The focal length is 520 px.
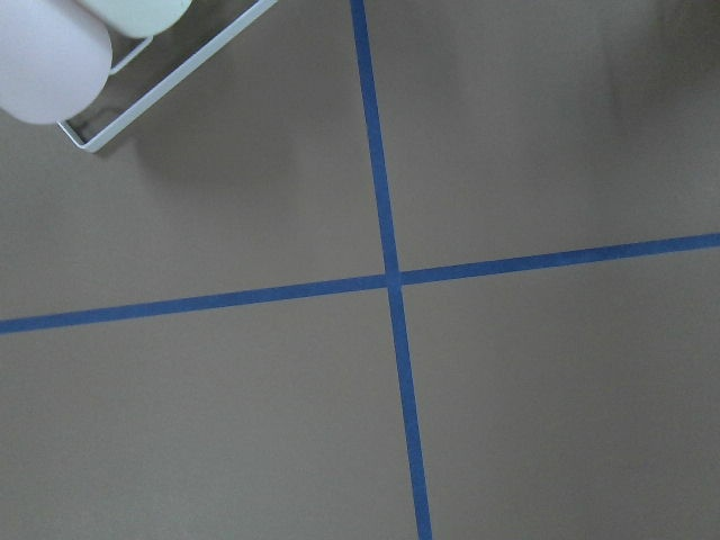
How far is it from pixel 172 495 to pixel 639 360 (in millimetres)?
349

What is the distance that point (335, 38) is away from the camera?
1.226 feet

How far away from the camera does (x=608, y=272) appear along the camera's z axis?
37.0cm

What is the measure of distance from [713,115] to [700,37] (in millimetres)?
56

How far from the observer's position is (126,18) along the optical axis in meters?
0.280

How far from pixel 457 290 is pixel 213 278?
6.91 inches

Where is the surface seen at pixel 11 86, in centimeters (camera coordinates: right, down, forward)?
(-18.4, -9.9, 27.4)

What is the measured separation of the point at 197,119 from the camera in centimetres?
37.6

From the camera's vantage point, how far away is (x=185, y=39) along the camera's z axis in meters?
0.375

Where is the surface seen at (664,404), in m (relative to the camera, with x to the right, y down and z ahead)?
(0.216, 0.093, 0.370)

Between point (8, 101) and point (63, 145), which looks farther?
point (63, 145)

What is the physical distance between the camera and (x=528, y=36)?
1.214 ft

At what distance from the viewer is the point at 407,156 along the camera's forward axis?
37.3 centimetres

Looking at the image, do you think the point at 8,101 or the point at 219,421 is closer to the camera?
the point at 8,101

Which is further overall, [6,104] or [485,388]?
[485,388]

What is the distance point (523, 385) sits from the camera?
37.3 centimetres

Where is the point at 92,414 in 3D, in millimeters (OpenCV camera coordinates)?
(-195, 103, 381)

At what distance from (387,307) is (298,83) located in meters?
0.172

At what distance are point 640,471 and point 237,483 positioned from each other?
288mm

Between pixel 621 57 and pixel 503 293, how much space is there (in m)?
0.186

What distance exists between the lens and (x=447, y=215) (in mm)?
373
